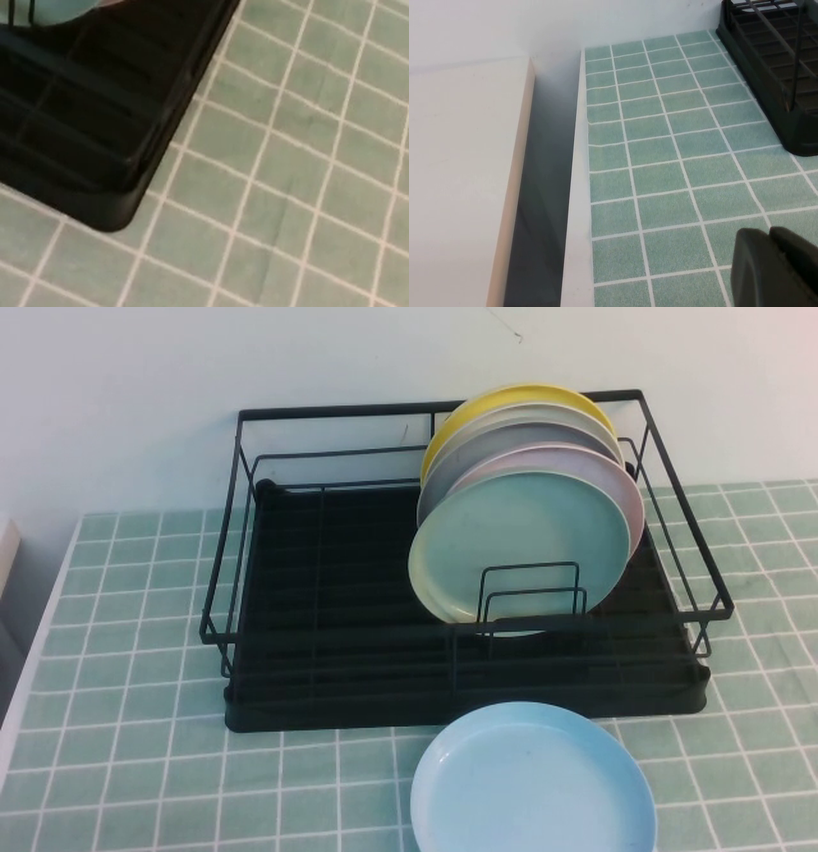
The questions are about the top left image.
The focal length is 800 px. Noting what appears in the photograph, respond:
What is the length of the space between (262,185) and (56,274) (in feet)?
0.498

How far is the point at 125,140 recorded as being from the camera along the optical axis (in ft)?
1.582

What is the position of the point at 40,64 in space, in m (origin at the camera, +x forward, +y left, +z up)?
(0.461, 0.094, 0.051)

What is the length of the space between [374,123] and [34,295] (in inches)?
11.14

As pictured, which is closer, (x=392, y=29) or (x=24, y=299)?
(x=24, y=299)

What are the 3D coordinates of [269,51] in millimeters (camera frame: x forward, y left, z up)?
(593, -48, 76)

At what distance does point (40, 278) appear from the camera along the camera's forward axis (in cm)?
45.2

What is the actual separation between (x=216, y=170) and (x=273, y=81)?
0.092 m

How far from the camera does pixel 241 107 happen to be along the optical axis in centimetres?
56.0

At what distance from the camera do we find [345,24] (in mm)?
632

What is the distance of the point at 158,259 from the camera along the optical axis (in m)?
0.482

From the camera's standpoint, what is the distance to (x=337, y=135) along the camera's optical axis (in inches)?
22.73

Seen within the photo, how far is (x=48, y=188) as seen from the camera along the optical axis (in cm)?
46.2

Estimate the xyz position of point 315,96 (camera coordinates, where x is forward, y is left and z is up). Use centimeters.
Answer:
(58.8, -8.1, 4.2)

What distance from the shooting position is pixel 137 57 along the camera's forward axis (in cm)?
52.2

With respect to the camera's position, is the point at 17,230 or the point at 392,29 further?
the point at 392,29

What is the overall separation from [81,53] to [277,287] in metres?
0.192

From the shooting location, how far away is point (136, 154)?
466 millimetres

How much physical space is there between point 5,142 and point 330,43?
0.278 m

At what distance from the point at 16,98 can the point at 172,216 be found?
0.119 metres
